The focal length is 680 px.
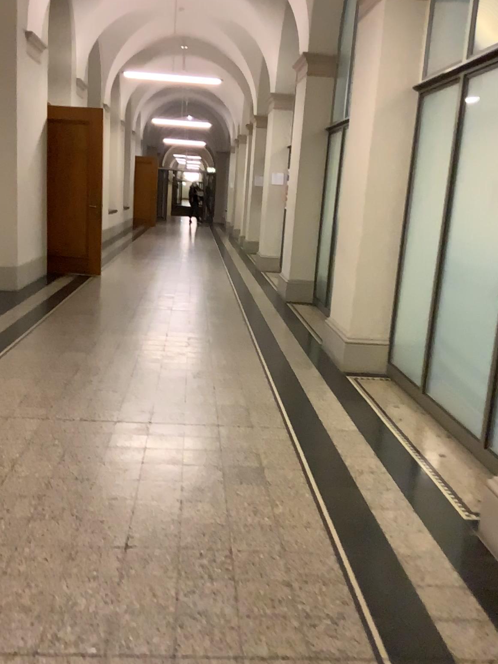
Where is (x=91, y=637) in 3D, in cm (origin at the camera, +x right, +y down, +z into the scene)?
(-47, 92, 205)

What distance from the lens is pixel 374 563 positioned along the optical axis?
260cm

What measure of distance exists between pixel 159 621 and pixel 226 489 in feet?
3.41

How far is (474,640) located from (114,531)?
53.5 inches

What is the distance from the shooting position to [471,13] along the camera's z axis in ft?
13.5

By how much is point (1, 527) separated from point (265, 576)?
3.44ft

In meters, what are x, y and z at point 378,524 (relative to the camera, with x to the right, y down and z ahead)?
(0.55, 0.82, 2.90)

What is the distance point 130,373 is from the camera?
16.1ft

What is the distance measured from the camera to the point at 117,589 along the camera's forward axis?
2307 millimetres

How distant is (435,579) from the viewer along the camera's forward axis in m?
2.51

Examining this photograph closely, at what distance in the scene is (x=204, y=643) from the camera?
2.07 meters

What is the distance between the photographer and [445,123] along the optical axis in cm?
447

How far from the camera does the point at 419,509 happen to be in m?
3.12

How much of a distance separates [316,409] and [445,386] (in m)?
0.83

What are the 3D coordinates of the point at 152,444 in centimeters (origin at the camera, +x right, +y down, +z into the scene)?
(-51, 60, 364)

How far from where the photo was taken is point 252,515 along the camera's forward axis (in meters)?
2.93

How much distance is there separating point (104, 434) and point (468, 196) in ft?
8.34
